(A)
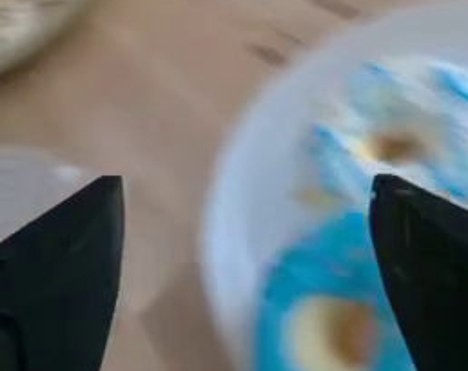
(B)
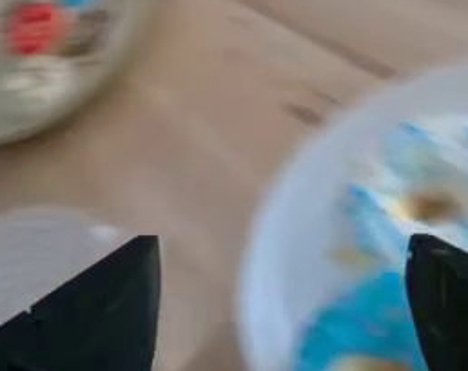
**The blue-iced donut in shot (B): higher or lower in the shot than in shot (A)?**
Lower.

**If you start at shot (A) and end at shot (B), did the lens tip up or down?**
Up.

